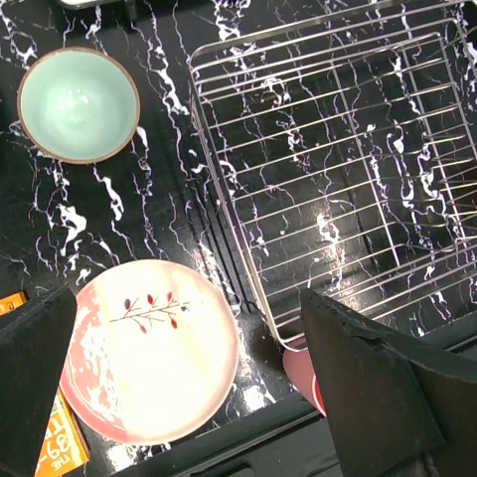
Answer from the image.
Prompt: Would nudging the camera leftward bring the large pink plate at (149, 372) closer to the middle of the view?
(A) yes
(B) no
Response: A

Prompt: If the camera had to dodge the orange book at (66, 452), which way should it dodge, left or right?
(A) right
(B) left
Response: A

